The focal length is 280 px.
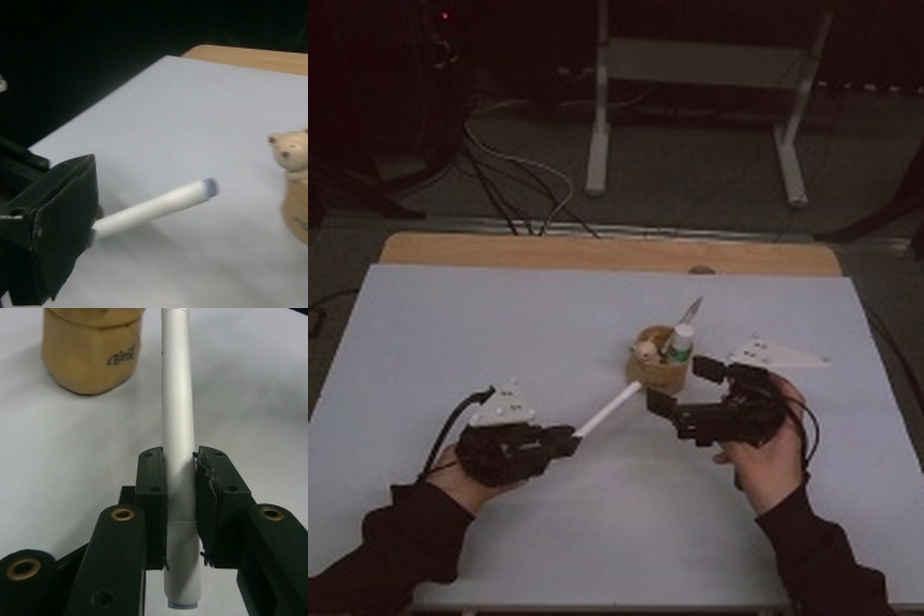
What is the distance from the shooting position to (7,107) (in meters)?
0.953

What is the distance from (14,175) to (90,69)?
37.47 inches

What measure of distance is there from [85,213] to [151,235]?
0.665ft

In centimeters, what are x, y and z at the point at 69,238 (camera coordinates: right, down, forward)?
(-2.2, 2.2, 7.6)

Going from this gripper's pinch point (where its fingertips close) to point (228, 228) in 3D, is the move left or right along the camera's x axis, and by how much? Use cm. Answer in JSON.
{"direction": "right", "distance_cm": 4.5}

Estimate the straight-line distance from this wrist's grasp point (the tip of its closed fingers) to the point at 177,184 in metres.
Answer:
0.205

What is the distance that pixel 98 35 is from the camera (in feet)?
3.543

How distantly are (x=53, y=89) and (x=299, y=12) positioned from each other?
1.201 metres

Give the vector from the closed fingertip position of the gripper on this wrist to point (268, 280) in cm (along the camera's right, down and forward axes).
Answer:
(6.4, 8.8, 9.1)

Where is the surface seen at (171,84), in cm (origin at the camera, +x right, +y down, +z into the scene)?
(3.2, -12.6, 50.3)

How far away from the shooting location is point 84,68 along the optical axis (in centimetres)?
107.8

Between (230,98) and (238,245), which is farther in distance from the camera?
(230,98)

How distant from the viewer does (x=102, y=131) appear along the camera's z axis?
1.522 ft

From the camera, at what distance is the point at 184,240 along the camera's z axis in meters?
0.257

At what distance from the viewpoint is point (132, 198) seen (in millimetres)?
324

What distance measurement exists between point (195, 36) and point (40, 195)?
5.000 feet

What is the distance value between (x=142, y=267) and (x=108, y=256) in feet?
0.139

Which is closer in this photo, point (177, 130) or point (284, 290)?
point (284, 290)

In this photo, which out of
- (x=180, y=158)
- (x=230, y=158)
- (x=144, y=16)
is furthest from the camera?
(x=144, y=16)

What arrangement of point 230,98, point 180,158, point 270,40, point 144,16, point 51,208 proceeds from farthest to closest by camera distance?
point 270,40 > point 144,16 > point 230,98 > point 180,158 > point 51,208

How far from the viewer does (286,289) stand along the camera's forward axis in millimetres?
192

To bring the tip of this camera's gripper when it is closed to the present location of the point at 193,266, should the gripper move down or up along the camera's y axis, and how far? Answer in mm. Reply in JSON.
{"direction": "down", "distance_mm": 88}

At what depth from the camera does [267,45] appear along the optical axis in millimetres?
1460

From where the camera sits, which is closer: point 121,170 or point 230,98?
point 121,170

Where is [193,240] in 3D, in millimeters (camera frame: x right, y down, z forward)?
(36, 80, 254)

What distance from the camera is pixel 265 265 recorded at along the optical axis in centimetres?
21.1
